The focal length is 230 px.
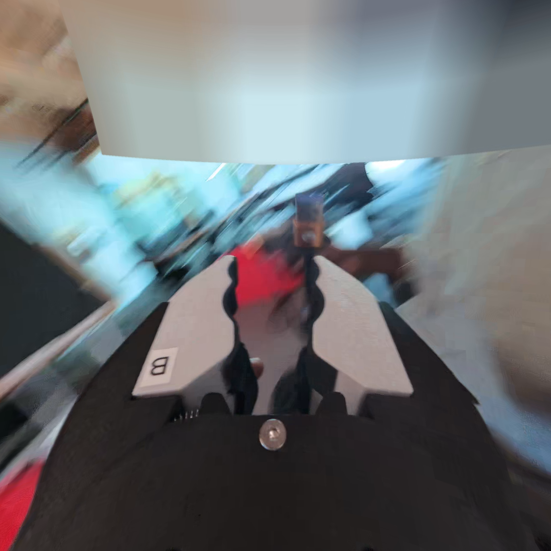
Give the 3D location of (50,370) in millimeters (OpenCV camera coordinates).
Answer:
(-2679, 1129, 2751)

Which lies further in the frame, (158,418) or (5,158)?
(5,158)

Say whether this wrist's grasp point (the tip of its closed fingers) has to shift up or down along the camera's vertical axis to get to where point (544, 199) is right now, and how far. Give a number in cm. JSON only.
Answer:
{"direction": "up", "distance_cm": 4.4}

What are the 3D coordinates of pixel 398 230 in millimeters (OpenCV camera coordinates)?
(541, -199, 1017)

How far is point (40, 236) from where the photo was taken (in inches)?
159.52

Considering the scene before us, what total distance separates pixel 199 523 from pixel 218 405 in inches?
0.83

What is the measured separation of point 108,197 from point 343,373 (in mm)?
6293

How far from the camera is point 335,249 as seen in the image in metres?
0.35

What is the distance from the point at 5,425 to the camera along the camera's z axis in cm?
116.6

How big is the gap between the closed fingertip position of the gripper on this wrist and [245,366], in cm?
17.8

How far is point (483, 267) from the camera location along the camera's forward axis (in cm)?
20.3

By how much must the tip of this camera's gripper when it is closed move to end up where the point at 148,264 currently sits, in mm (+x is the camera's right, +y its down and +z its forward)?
(-1860, -148, 3236)

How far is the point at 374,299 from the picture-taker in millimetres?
93

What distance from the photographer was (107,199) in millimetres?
4947

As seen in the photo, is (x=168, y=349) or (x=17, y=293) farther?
(x=17, y=293)

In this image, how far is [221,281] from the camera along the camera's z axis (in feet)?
0.34

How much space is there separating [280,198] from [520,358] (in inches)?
120.89

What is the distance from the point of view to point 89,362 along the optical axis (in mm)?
2821

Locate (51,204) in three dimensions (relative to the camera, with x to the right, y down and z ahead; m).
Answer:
(-4.111, -1.309, 4.243)

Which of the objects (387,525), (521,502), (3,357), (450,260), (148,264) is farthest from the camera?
(148,264)

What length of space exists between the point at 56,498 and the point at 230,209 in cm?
474.8

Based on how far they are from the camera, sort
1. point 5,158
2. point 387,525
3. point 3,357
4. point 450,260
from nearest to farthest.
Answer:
point 387,525 < point 450,260 < point 3,357 < point 5,158

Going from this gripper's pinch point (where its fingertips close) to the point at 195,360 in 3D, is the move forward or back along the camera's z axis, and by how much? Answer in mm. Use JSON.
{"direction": "back", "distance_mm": 74}

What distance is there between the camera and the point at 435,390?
6.1cm

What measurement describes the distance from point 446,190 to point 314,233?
156 millimetres

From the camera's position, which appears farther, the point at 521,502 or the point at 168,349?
the point at 521,502

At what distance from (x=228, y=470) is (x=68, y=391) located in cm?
323.7
